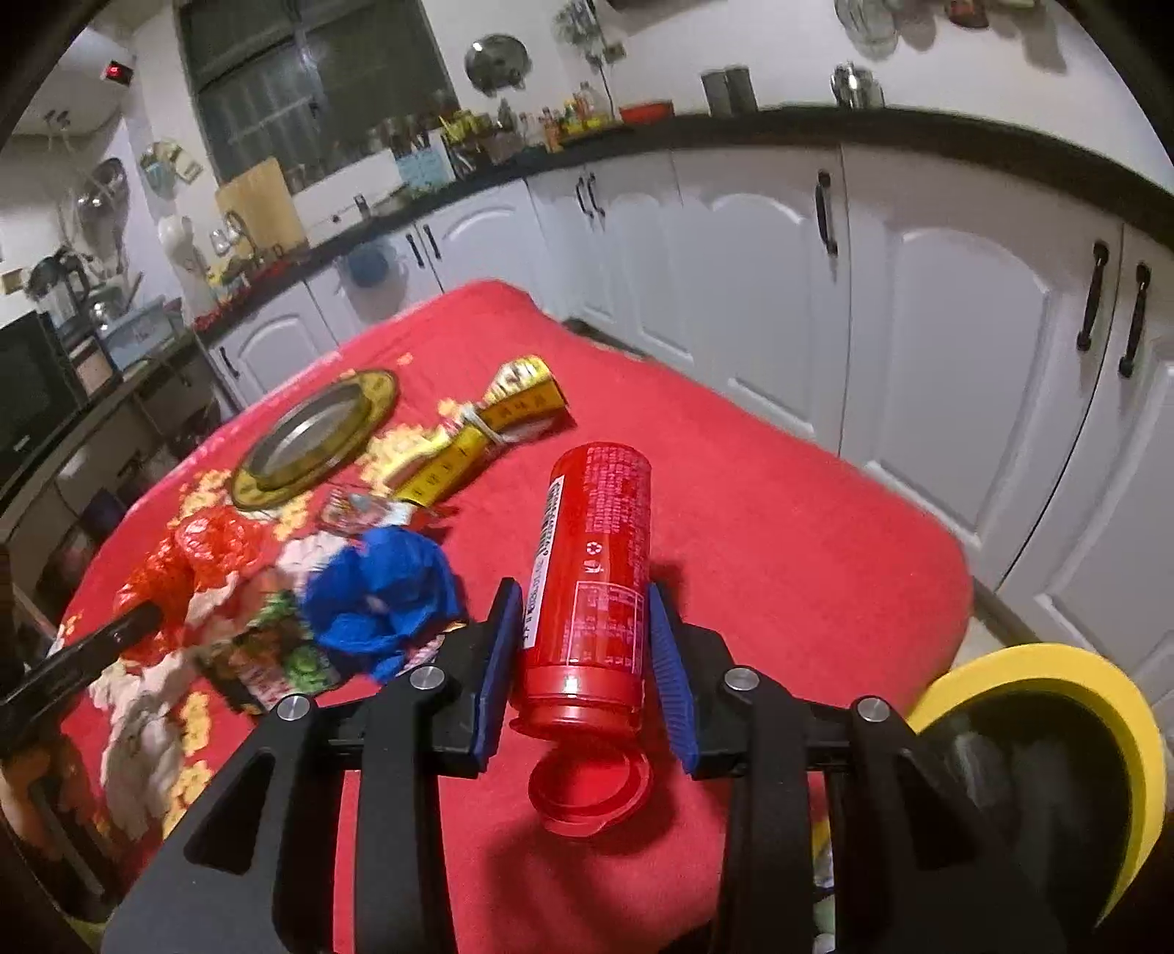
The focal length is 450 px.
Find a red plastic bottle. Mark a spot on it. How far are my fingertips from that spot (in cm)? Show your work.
Where the fingertips would meet: at (587, 606), depth ≈ 12.9 cm
Red plastic bottle: at (580, 680), depth ≈ 9.2 cm
Ahead = object depth − fingertip depth = 9.2 − 12.9 = -3.7 cm
Right of the fingertips ≈ -0.2 cm
Down from the fingertips ≈ 0.7 cm
Total distance = √(ahead² + right² + down²) = √((-3.7)² + (-0.2)² + 0.7²) = 3.8 cm
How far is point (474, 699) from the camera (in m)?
0.073
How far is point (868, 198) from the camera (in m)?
0.412
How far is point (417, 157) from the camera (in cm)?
150.4
